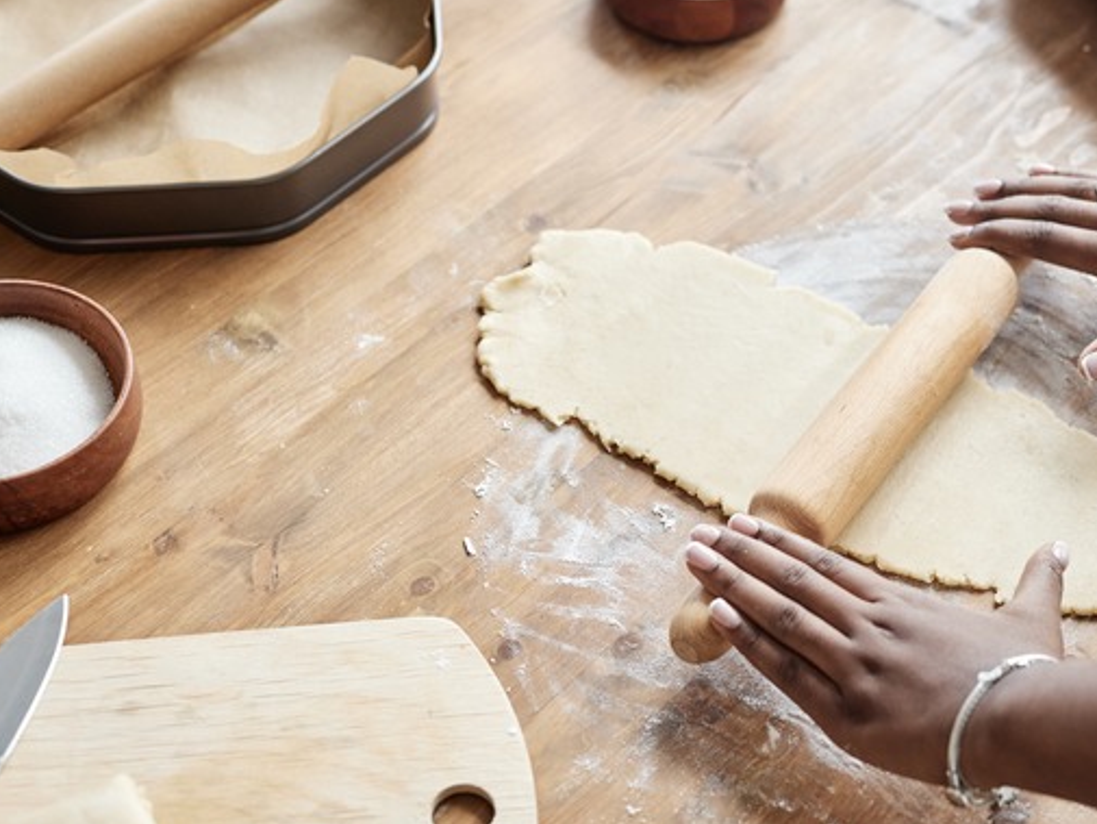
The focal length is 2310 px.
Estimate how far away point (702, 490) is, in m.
1.047
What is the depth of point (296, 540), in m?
1.024
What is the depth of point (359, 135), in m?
1.131
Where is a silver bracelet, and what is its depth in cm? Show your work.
Pixel: (959, 733)
Endpoints: (959, 803), (1006, 659)
Size in the image = sqrt((1006 - 959)**2 + (803 - 659)**2) = 151 px
Physical size ~ 6.1 cm
Depth = focal length * physical size / size in the image = 2310 * 6.1 / 151 = 93.3 cm
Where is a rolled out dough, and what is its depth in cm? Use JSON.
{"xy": [772, 375], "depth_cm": 109.3}
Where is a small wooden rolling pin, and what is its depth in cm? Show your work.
Pixel: (872, 418)
Endpoints: (681, 657), (1002, 257)
Size in the image = sqrt((1002 - 681)**2 + (657 - 257)**2) = 513 px
Physical size ~ 23.2 cm
Depth = focal length * physical size / size in the image = 2310 * 23.2 / 513 = 104.5 cm
